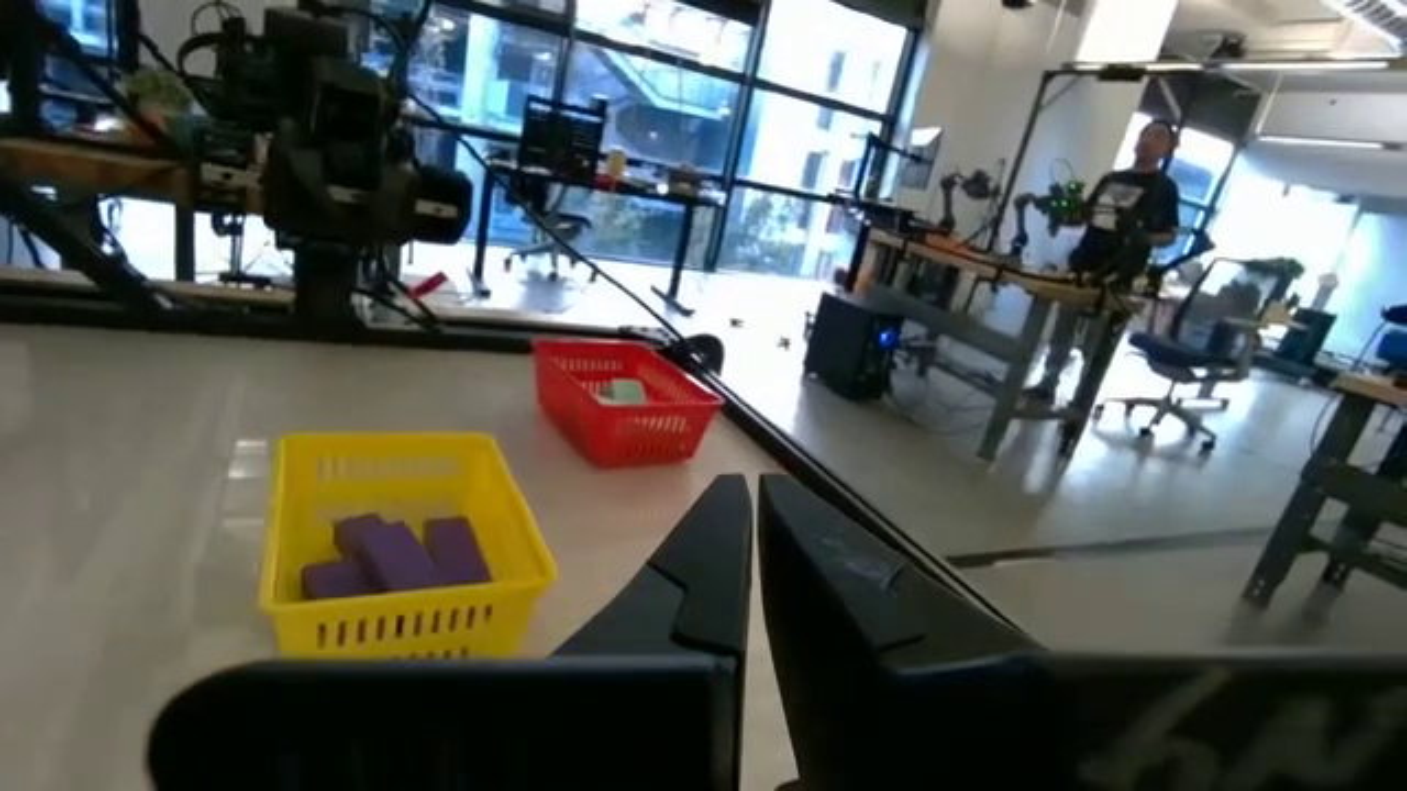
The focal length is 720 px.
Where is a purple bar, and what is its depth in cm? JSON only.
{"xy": [392, 556], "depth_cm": 33.8}
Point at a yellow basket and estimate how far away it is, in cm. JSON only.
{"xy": [412, 480], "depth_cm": 40.3}
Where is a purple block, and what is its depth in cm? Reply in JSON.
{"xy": [335, 578], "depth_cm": 32.8}
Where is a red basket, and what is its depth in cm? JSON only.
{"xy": [623, 436], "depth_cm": 52.9}
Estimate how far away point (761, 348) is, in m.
4.251
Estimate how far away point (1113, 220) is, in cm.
326.2
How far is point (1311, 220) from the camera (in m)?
4.242
